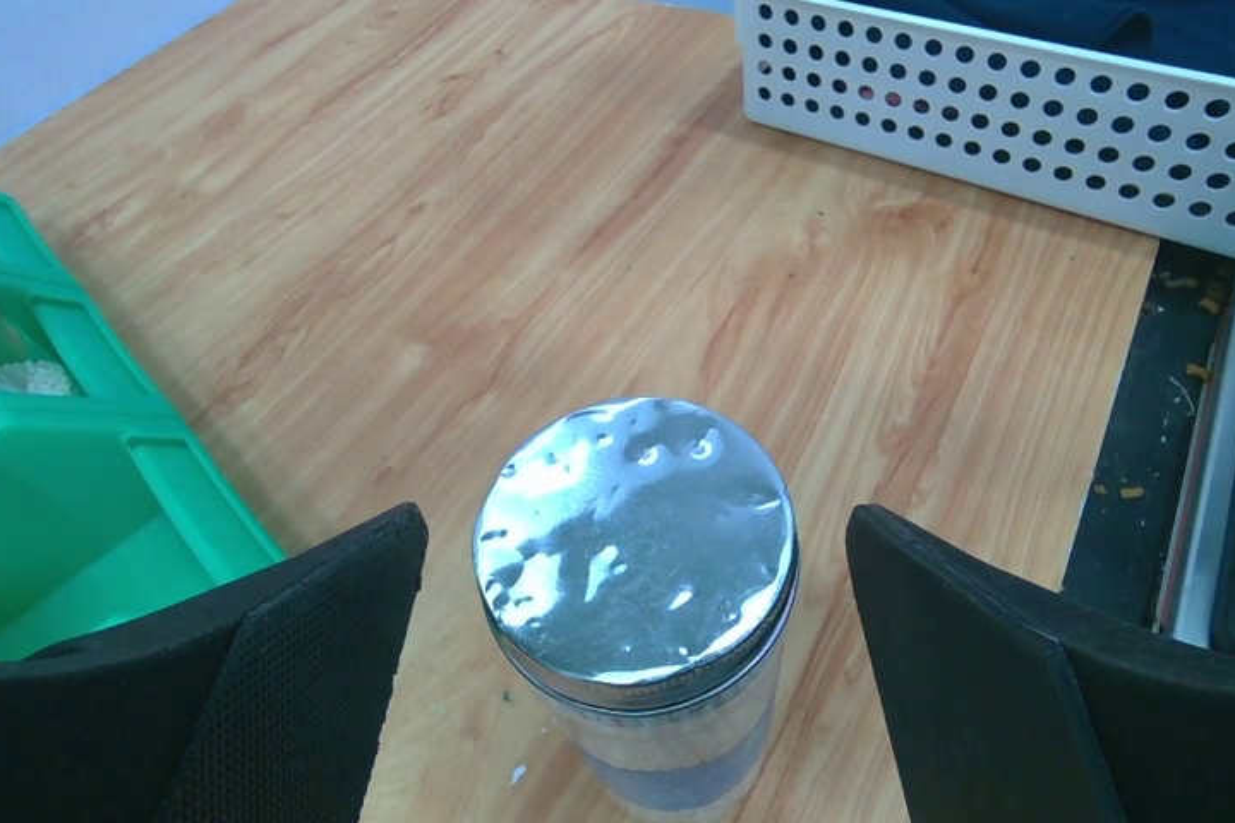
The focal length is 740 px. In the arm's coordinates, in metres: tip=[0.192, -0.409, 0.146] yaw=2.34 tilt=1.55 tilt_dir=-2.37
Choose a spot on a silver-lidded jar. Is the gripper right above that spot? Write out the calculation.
Silver-lidded jar: pixel (637, 561)
Going straight down, the gripper lands at: (633, 511)
Error right in the picture: about 0.002 m
Error up in the picture: about -0.019 m
Picture right, in the arm's axes = (cos(yaw), sin(yaw)) = (cos(2.34), sin(2.34)) = (-0.696, 0.718)
Picture up, in the arm's axes = (-sin(yaw), cos(yaw)) = (-0.718, -0.696)
Move = error right * picture right + error up * picture up = 0.002 * (-0.696, 0.718) + (-0.019) * (-0.718, -0.696) = (0.012, 0.015) m
Target = tip + move = (0.192, -0.409) + (0.012, 0.015) = (0.204, -0.394) m
Distance to move = sqrt(0.012^2 + 0.015^2) = 0.019 m
Lined up (within 0.02 m)? 0.019 < 0.02, so yes
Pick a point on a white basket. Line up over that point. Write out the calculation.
White basket: pixel (1162, 150)
Going straight down, the gripper lands at: (633, 511)
Error right in the picture: about 0.221 m
Error up in the picture: about 0.219 m
Picture right, in the arm's axes = (cos(yaw), sin(yaw)) = (cos(2.34), sin(2.34)) = (-0.696, 0.718)
Picture up, in the arm's axes = (-sin(yaw), cos(yaw)) = (-0.718, -0.696)
Move = error right * picture right + error up * picture up = 0.221 * (-0.696, 0.718) + 0.219 * (-0.718, -0.696) = (-0.311, 0.006) m
Target = tip + move = (0.192, -0.409) + (-0.311, 0.006) = (-0.119, -0.403) m
Distance to move = sqrt((-0.311)^2 + 0.006^2) = 0.311 m
Lined up before the move (within 0.02 m)? 0.311 >= 0.02, so no
